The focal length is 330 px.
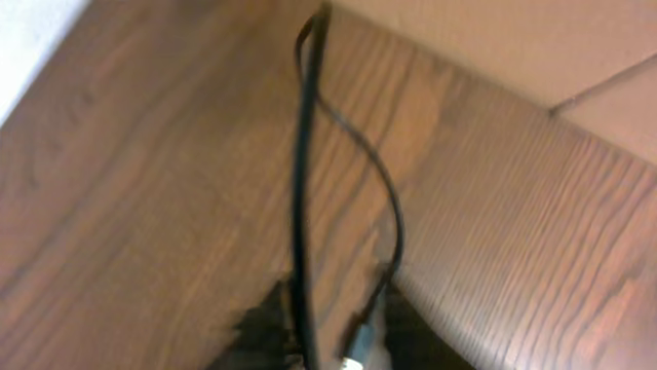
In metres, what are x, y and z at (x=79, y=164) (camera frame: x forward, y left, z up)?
(0.294, 0.219, 0.017)

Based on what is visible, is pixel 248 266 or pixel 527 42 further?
pixel 248 266

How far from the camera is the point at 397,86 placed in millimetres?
289

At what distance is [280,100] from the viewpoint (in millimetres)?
293

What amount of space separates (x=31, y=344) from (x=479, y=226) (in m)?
0.383

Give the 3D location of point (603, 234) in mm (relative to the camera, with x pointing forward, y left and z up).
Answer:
(263, -222, -41)

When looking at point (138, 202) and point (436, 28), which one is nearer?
point (436, 28)

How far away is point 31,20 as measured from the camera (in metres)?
0.281

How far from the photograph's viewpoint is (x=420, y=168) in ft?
0.913

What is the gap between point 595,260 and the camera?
0.261 m

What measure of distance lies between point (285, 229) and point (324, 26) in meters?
0.185

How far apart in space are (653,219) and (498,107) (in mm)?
148

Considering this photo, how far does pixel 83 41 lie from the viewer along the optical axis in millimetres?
311

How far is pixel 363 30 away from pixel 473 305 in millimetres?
250

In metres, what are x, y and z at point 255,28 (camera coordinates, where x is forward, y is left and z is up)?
(0.304, 0.064, 0.142)

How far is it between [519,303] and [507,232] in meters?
0.055

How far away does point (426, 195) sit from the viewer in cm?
27.5

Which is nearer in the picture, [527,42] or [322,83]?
[527,42]

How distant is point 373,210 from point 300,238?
6.5 cm

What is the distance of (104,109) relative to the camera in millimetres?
300

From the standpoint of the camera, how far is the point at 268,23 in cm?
30.4
